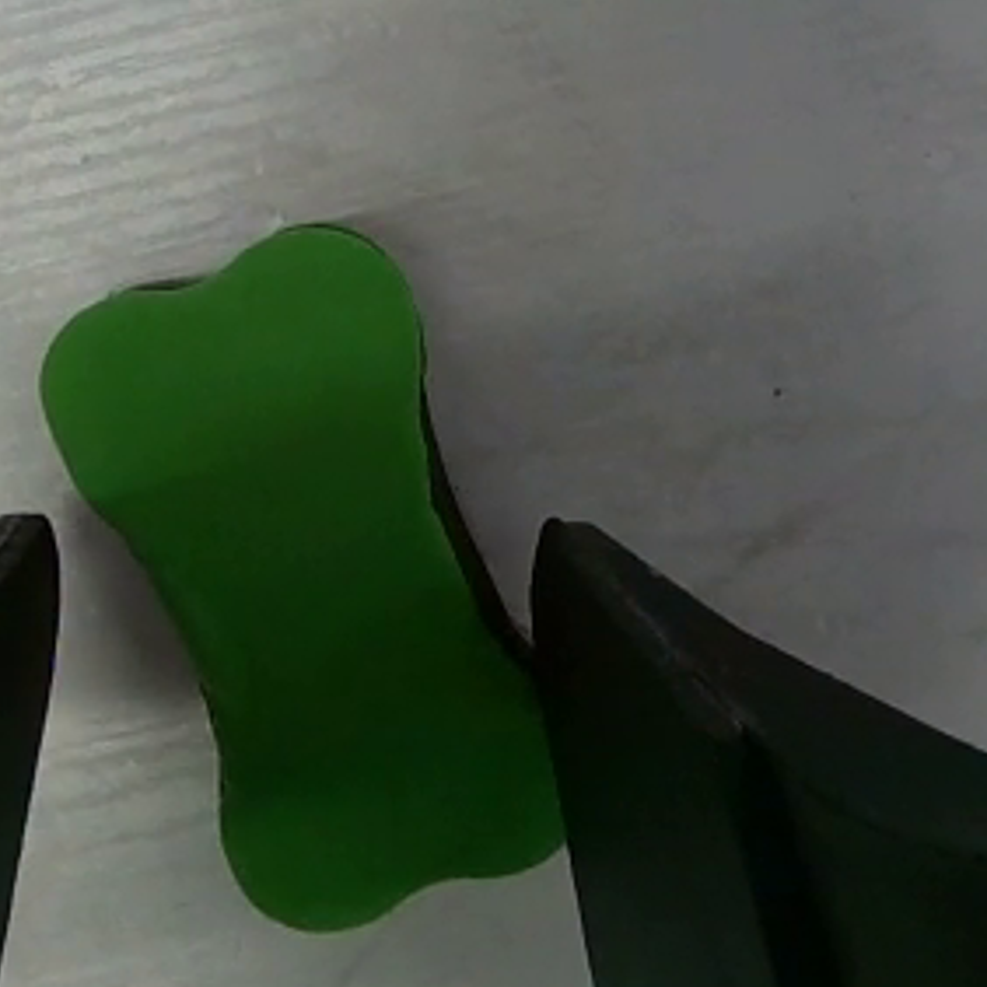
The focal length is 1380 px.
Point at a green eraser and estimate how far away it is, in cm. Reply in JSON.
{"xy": [236, 414], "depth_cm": 13.8}
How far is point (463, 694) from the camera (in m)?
0.142
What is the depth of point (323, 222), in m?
0.154
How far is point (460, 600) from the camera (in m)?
0.141
